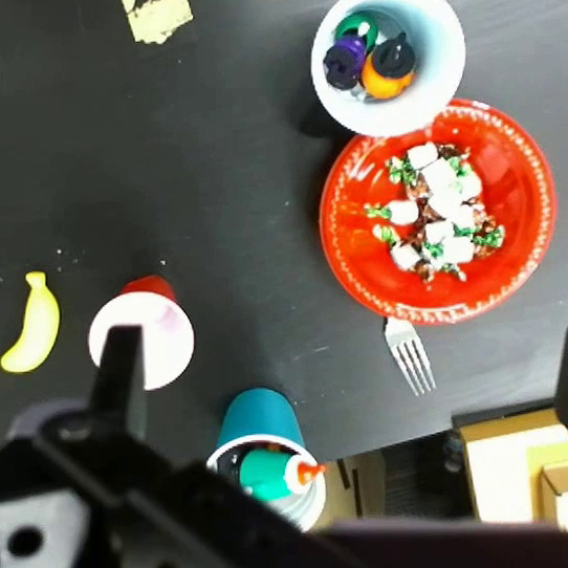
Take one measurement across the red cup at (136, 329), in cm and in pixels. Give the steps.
Actual size ≈ 8.4 cm
Opposite edges: (112, 299), (176, 378)
Size in the image = √((176 - 112)² + (378 - 299)²) = 102 px
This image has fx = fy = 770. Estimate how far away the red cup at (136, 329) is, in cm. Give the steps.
Distance = focal length × actual size / size in the image = 770 × 8.4 / 102 = 63.4 cm
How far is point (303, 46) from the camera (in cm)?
61.1
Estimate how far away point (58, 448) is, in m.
0.11
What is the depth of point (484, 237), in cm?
63.7
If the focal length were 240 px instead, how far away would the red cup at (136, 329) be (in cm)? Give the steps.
Distance = focal length × actual size / size in the image = 240 × 8.4 / 102 = 19.8 cm
